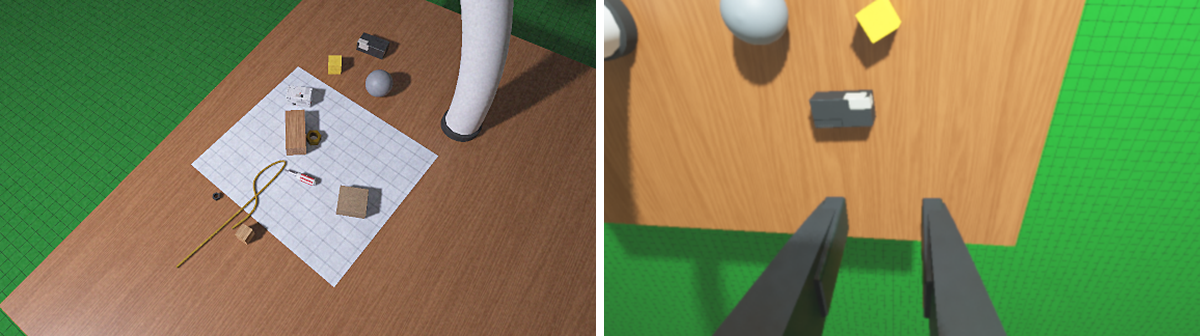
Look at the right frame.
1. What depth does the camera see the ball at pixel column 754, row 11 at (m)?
Maybe 0.309 m.
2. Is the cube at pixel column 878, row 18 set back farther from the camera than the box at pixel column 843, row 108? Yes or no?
No.
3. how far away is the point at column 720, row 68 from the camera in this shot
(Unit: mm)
The point at column 720, row 68 sits about 412 mm away.
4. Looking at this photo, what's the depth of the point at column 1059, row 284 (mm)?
Roughly 1597 mm.
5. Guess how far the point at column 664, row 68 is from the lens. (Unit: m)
Close to 0.417 m.
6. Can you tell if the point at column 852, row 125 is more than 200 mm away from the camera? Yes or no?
Yes.
